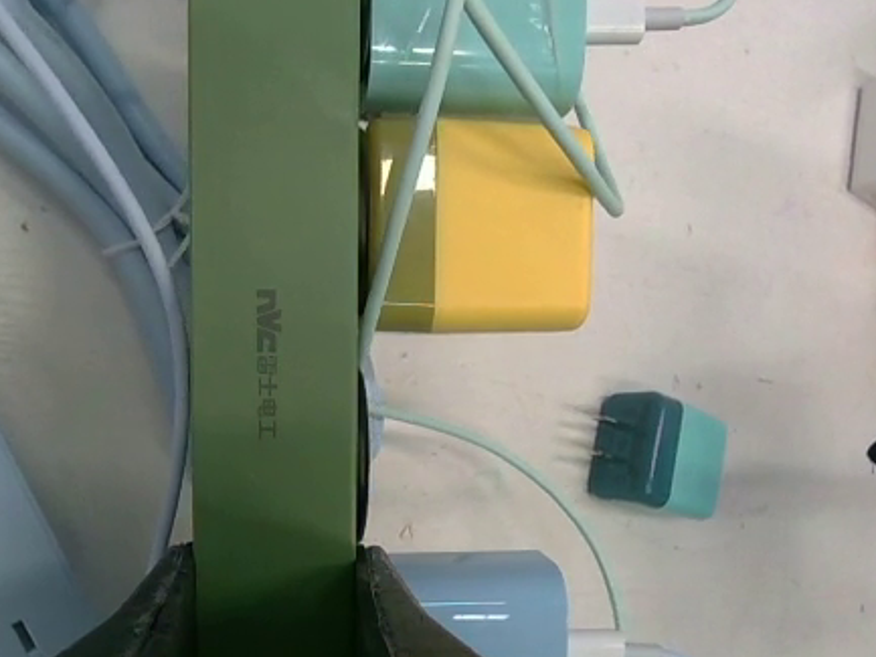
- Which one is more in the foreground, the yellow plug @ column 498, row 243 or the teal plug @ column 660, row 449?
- the yellow plug
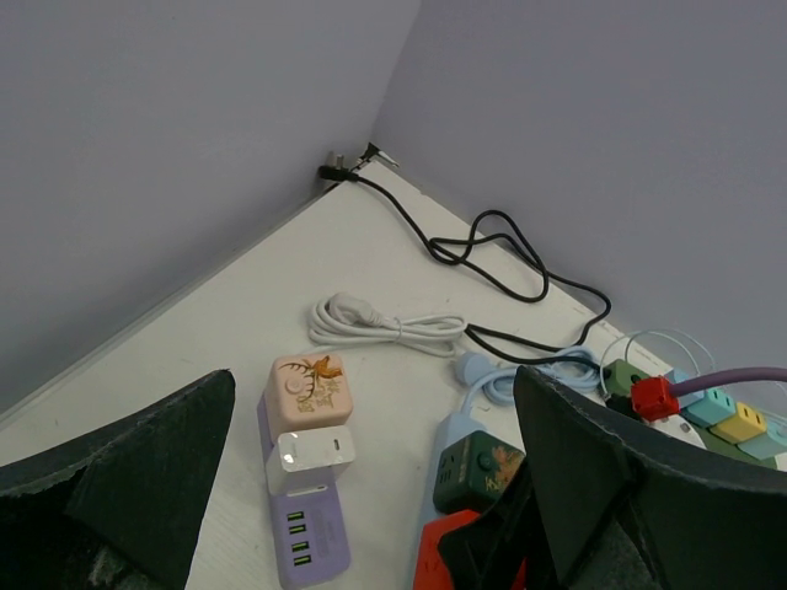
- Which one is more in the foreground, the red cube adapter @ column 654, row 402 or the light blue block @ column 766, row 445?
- the red cube adapter
